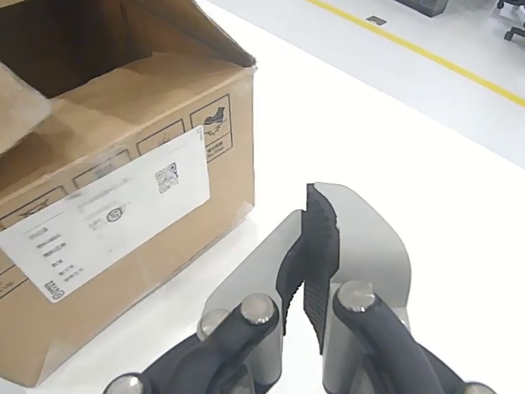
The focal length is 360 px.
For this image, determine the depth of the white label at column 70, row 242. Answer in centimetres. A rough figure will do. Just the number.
22
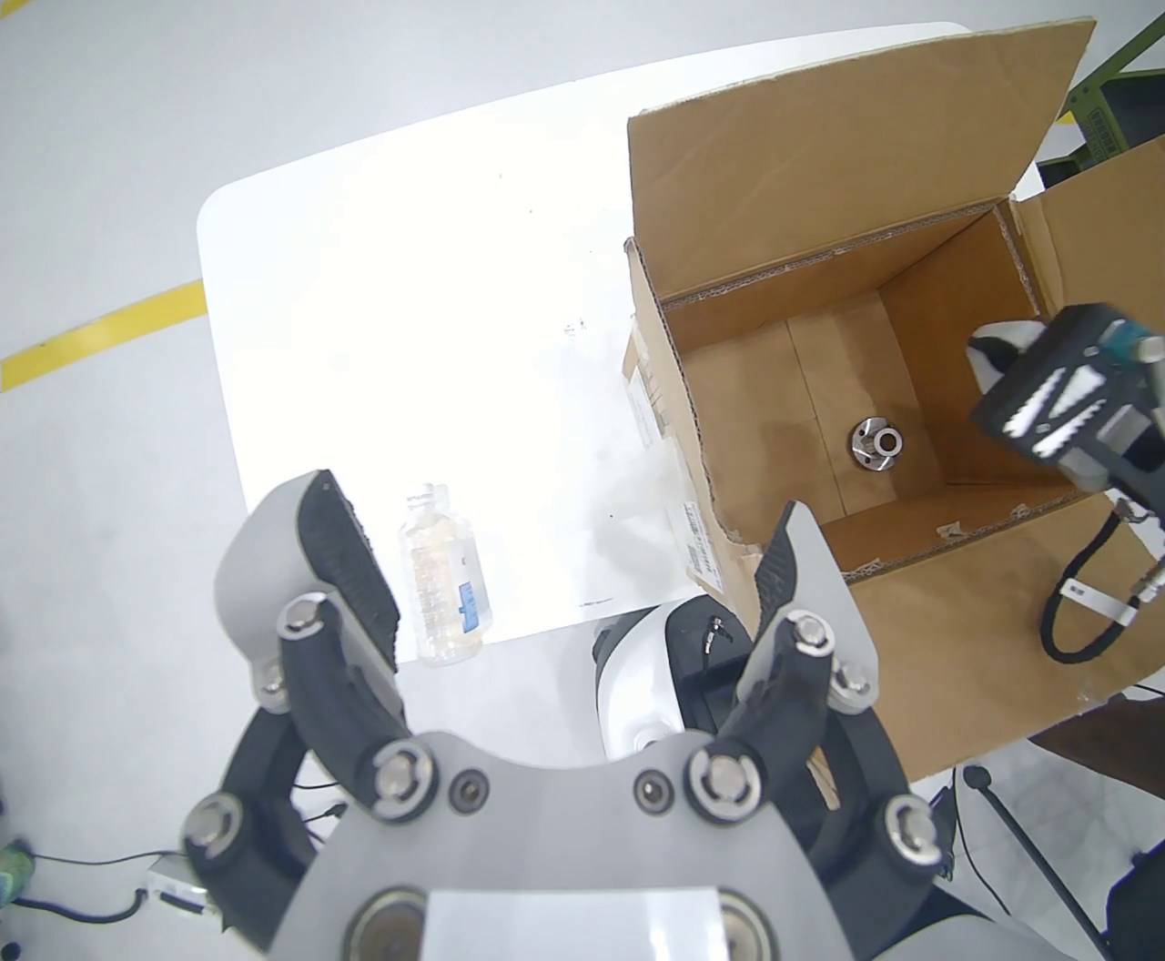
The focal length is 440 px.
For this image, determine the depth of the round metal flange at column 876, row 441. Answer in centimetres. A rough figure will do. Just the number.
44
